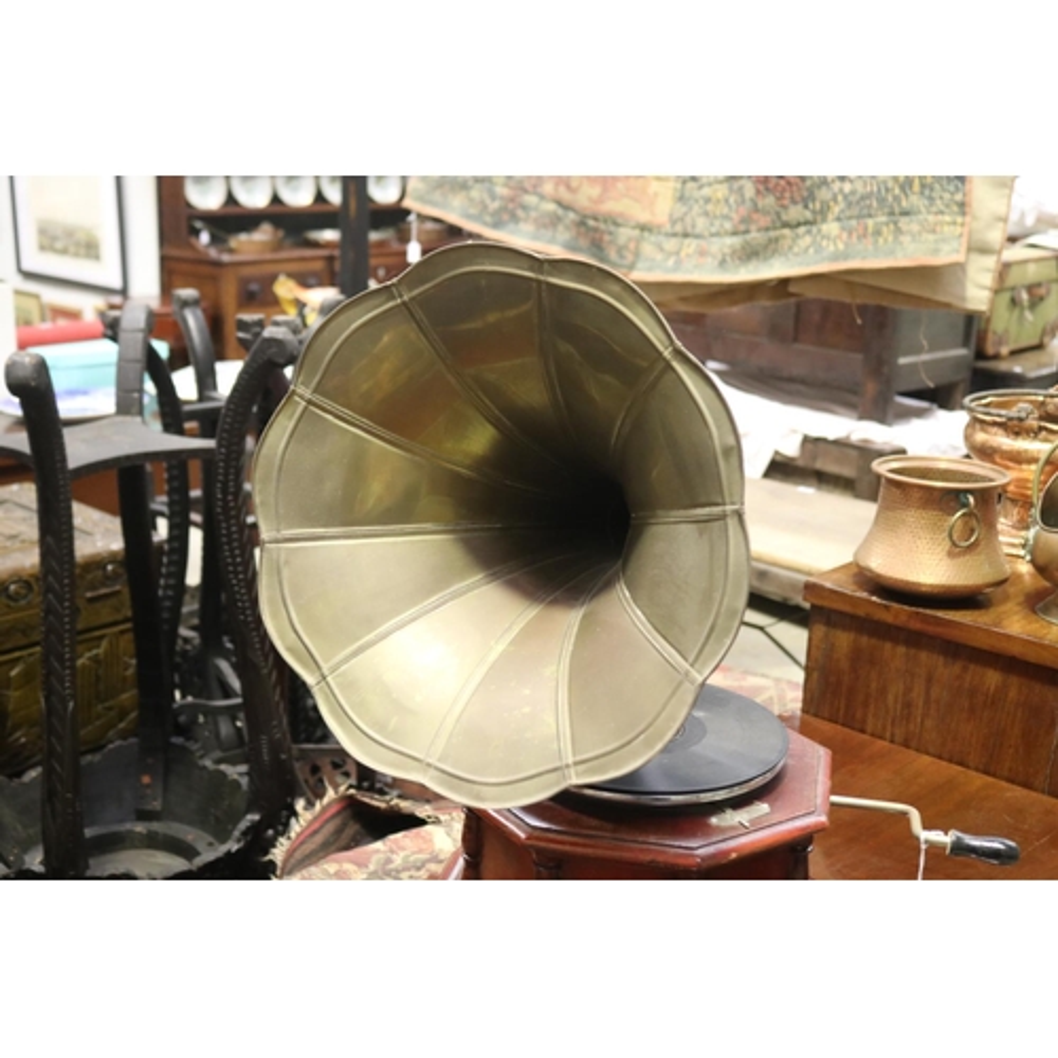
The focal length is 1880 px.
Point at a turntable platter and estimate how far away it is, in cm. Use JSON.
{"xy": [707, 756], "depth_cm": 180.4}
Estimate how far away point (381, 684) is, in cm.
180.0
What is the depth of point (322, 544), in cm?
185.1
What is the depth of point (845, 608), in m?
2.280
